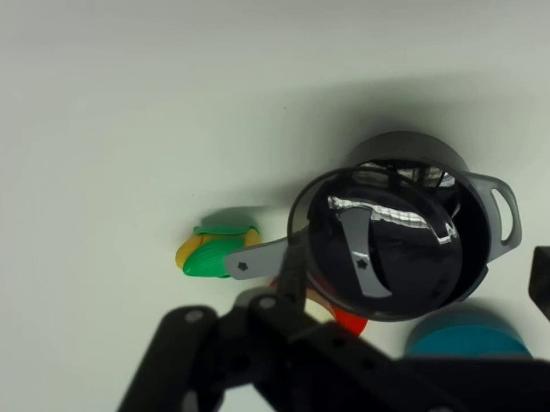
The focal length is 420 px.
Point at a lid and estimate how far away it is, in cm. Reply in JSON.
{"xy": [420, 250], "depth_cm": 25.3}
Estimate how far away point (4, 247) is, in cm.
41.1
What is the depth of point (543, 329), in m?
0.380
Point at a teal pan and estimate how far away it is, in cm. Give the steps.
Pixel: (467, 341)
Endpoints: (411, 333), (519, 334)
Apparent span = √((519 − 411)² + (334 − 333)²) = 108 px
Real span ≈ 9.2 cm
Distance = focal length × real span / apparent span = 420 × 9.2 / 108 = 35.8 cm
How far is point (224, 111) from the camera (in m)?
0.334
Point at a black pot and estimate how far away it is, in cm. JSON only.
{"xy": [404, 148], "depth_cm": 26.5}
